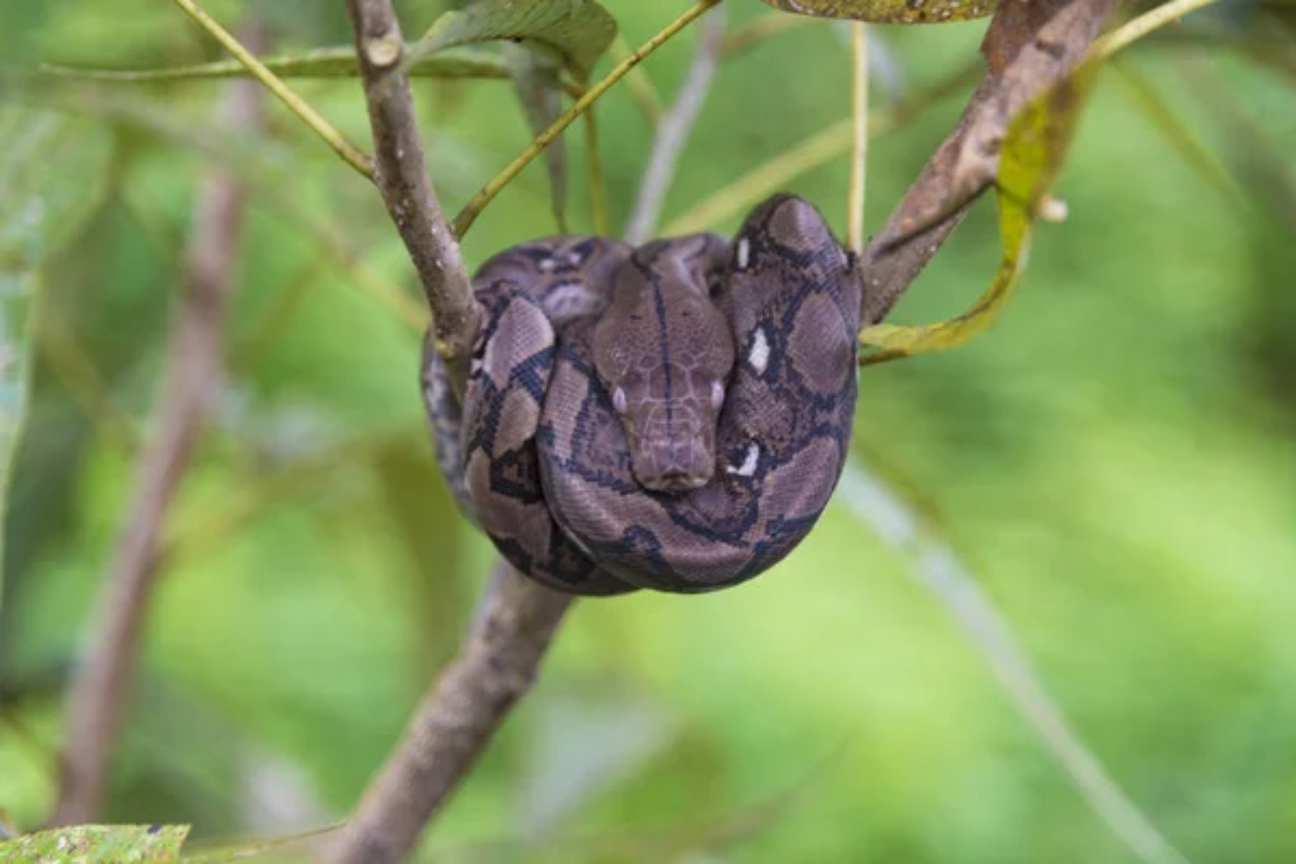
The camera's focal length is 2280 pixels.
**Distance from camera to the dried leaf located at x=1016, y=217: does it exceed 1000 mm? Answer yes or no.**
no

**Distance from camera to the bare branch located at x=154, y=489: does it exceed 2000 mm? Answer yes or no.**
no

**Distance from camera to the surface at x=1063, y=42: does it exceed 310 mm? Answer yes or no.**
yes

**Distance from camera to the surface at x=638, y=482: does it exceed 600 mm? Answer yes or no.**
yes

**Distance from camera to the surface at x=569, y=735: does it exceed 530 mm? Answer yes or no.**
yes

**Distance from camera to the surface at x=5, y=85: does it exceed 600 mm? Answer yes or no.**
yes

